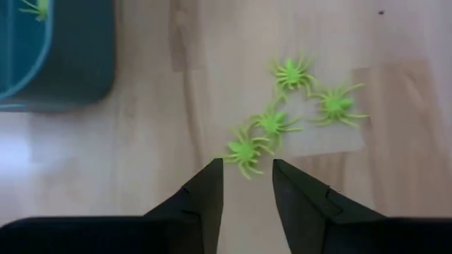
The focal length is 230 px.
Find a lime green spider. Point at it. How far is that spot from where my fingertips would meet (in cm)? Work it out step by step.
Where the fingertips would meet: at (249, 169), depth ≈ 11.0 cm
Lime green spider: at (294, 78), depth ≈ 14.0 cm
Ahead = object depth - fingertip depth = 14.0 - 11.0 = 3.0 cm
Right of the fingertips ≈ 3.0 cm
Down from the fingertips ≈ -5.0 cm
Distance = √(ahead² + right² + down²) = √(3.0² + 3.0² + (-5.0)²) = 6.6 cm
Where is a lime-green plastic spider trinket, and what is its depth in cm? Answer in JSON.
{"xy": [270, 121], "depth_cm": 13.9}
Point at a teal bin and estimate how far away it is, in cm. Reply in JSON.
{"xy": [57, 49], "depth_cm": 9.9}
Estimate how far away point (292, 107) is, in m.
0.138
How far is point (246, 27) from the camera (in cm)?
14.7
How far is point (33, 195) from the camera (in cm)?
15.5
